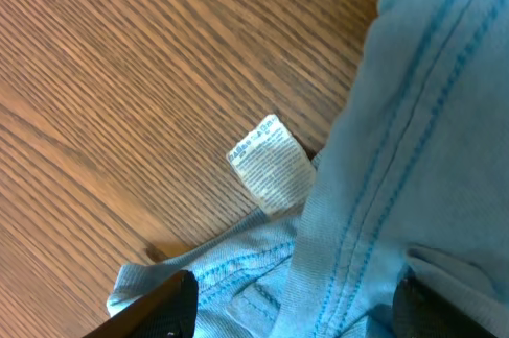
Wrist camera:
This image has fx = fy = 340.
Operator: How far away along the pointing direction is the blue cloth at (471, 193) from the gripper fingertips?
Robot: approximately 0.012 m
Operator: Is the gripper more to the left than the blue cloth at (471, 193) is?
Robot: yep
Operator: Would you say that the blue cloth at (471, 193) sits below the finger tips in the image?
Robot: nope
